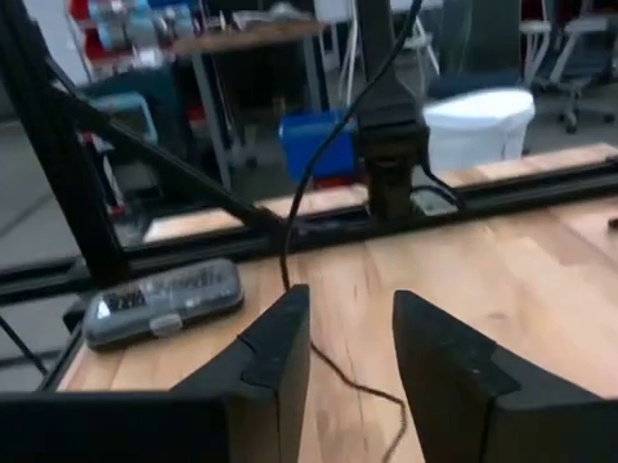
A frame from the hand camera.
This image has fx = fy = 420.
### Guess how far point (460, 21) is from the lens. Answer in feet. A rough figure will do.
9 feet, roughly.

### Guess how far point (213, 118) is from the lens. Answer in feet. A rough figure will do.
7 feet, roughly.

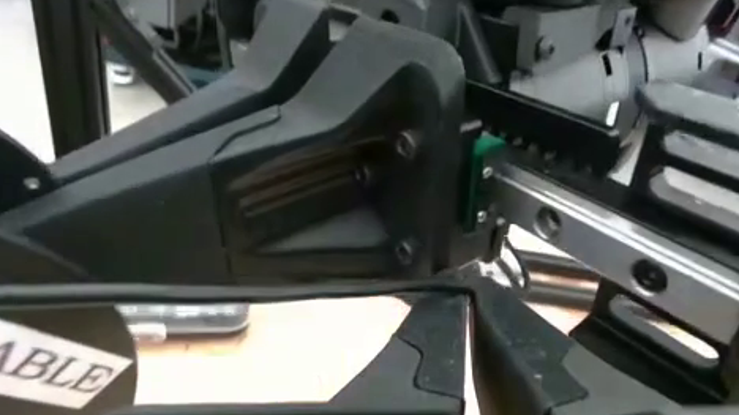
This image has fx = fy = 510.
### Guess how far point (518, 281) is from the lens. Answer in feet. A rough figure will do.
2 feet, roughly.

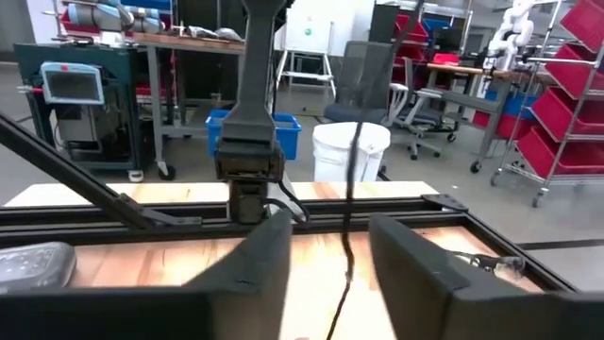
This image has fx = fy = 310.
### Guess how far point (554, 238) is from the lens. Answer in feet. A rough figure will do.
7 feet, roughly.

